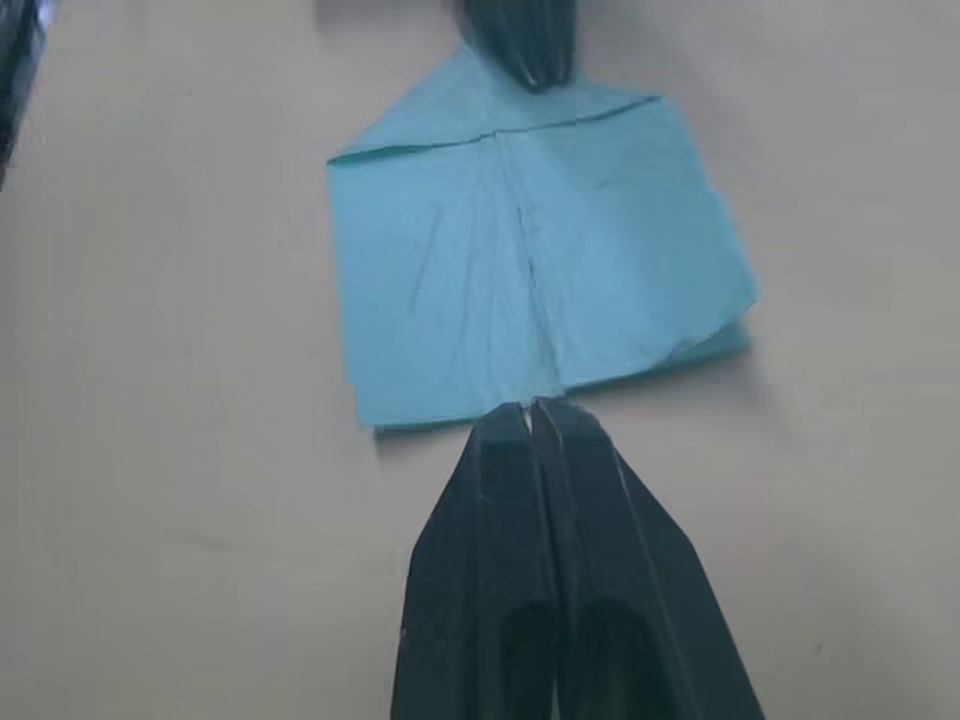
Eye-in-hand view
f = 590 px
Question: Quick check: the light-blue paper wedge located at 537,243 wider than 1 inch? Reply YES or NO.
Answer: YES

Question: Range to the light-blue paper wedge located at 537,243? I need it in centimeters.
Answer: roughly 12.5 centimeters

